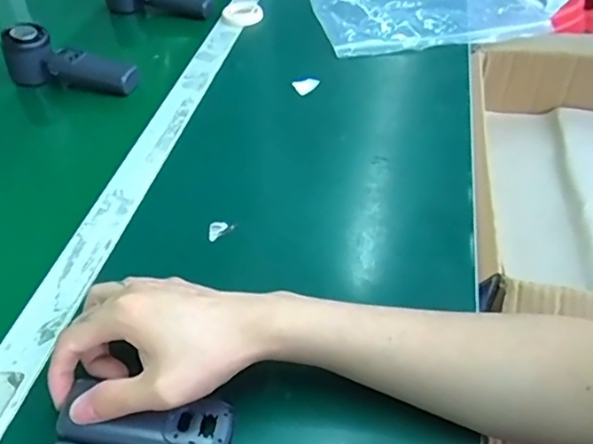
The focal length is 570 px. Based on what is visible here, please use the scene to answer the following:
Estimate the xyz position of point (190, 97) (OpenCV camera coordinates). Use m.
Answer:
(-0.122, -0.142, 0.657)

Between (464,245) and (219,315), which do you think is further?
(464,245)

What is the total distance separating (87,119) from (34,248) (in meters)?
0.239

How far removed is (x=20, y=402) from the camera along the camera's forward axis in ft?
1.235

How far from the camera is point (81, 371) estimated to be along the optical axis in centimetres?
37.0

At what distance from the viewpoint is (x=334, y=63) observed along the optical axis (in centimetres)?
71.7

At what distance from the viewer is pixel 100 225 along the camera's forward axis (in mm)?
503

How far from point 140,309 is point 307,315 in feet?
0.331

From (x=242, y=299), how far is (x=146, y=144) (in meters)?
0.285

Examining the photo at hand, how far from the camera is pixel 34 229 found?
945 millimetres

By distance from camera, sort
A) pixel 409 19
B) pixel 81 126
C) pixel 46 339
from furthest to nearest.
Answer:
pixel 81 126, pixel 409 19, pixel 46 339

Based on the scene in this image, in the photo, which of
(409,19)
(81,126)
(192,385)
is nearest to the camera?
(192,385)

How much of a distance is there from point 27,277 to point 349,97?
641 millimetres

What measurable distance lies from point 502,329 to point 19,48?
0.615 meters

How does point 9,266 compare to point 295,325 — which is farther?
point 9,266

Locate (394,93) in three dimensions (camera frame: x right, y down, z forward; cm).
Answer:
(11.3, -14.7, 67.4)

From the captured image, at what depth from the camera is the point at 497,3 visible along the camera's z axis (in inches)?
32.41

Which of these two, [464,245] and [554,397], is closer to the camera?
[554,397]

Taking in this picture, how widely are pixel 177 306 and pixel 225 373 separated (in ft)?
0.166

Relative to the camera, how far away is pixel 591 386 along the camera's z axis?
1.075 feet

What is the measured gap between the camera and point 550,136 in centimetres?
76.3

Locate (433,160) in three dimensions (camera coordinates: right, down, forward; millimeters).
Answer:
(138, -61, 590)

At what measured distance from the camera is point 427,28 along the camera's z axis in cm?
76.3
